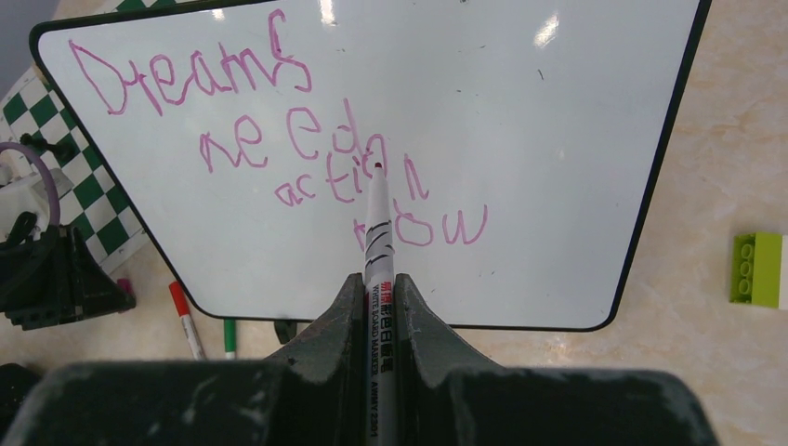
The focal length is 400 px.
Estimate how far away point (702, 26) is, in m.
0.205
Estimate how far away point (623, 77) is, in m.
0.225
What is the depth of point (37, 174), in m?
0.402
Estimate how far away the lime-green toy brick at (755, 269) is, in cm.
34.4
